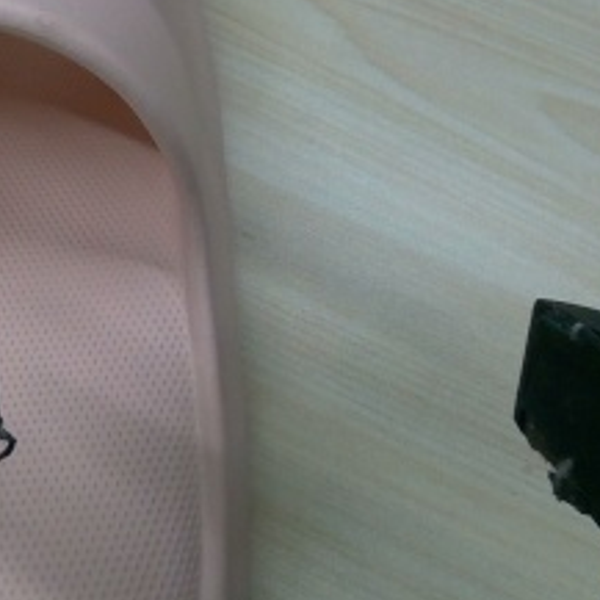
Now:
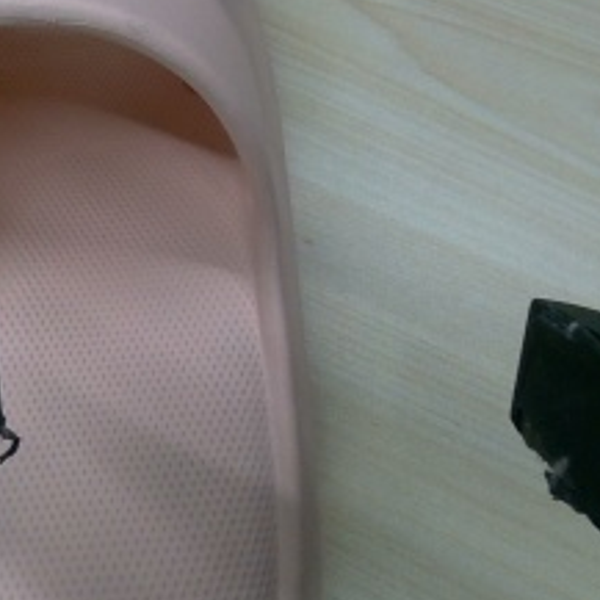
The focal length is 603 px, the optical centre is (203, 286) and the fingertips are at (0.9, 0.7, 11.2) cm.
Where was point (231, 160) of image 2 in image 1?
[161, 156]
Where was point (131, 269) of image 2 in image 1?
[60, 266]
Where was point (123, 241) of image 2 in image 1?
[52, 237]
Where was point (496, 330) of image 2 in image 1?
[431, 325]
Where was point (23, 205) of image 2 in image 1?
out of view
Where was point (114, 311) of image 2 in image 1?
[42, 308]
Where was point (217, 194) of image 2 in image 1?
[148, 190]
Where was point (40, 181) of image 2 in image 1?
out of view
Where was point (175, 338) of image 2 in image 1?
[103, 337]
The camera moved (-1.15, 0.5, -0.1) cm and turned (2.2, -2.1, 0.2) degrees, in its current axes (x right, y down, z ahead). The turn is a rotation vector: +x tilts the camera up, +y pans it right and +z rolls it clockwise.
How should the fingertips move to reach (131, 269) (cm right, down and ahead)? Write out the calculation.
Match in image 1: (60, 266)
Lens distortion: small
Corrected for the turn = (60, 266) rotated by (-2.2, 2.1, -0.2) degrees = (83, 290)
Parallax in x = 83 - 131 = -48 px
Pixels from centre = 83 - 203 = -120 px
Depth = (focal length * move right - pixels from centre * move ahead) / parallax = (603 * (-1.15) - (-120) * (-0.1)) / (-48) = (-693.45 - 12) / (-48) = -705.45 / (-48) = 14.7 cm
Right of the camera = (x - centre x) * depth / focal length = (131 - 203) * 14.7 / 603 = -1.8 cm
Down from the camera = (y - centre y) * depth / focal length = (269 - 286) * 14.7 / 603 = -0.4 cm
Offset = (right, down, depth) - fingertips = (-1.8, -0.4, 14.7) - (0.9, 0.7, 11.2) = (-2.7, -1.1, 3.5) cm
Would closing now pinch that exact spot? no
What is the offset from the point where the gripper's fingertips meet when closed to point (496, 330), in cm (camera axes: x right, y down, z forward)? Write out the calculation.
Match in image 1: (431, 325)
Lens distortion: small
Corrected for the turn = (431, 325) rotated by (-2.2, 2.1, -0.2) degrees = (458, 348)
Parallax in x = 458 - 496 = -38 px
Pixels from centre = 458 - 203 = 255 px
Depth = (focal length * move right - pixels from centre * move ahead) / parallax = (603 * (-1.15) - 255 * (-0.1)) / (-38) = (-693.45 - (-25.5)) / (-38) = -667.95 / (-38) = 17.6 cm
Right of the camera = (x - centre x) * depth / focal length = (496 - 203) * 17.6 / 603 = 8.6 cm
Down from the camera = (y - centre y) * depth / focal length = (330 - 286) * 17.6 / 603 = 1.3 cm
Offset = (right, down, depth) - fingertips = (8.6, 1.3, 17.6) - (0.9, 0.7, 11.2) = (7.7, 0.6, 6.4) cm
Would closing now pinch that exact spot? no
